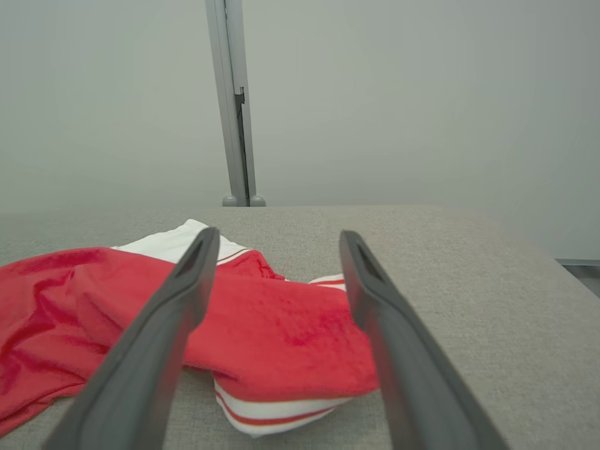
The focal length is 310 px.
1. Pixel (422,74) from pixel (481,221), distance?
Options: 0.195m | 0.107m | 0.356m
0.356m
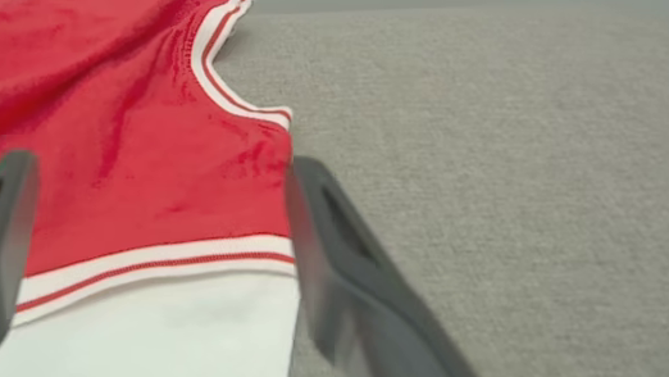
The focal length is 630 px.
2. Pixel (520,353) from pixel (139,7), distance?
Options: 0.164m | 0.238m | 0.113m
0.238m
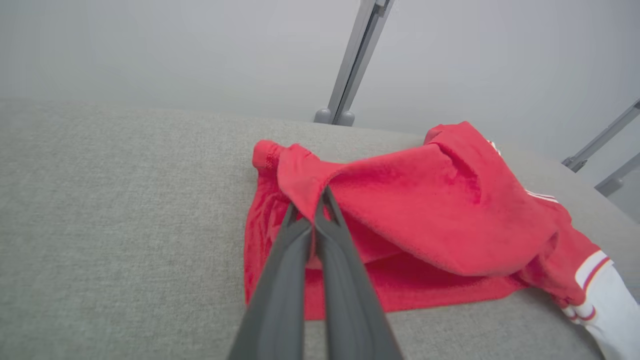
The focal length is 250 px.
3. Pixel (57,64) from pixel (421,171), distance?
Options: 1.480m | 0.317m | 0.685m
0.685m
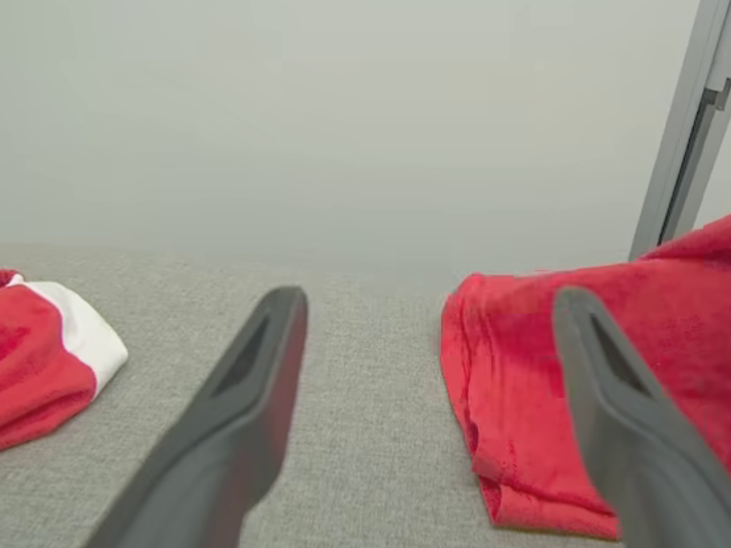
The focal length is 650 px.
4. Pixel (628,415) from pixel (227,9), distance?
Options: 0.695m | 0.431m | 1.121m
0.695m
